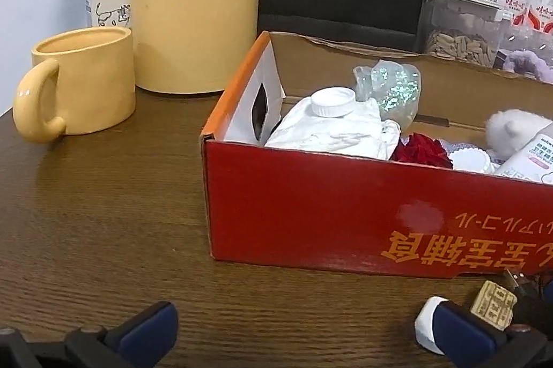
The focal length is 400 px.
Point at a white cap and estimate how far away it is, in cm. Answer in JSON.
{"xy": [330, 100], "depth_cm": 26.1}
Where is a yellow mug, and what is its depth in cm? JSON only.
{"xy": [80, 84], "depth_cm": 28.5}
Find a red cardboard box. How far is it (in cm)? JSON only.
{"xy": [280, 207], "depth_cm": 18.4}
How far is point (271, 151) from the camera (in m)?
0.165
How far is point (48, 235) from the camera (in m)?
0.209
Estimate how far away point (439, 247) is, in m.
0.197
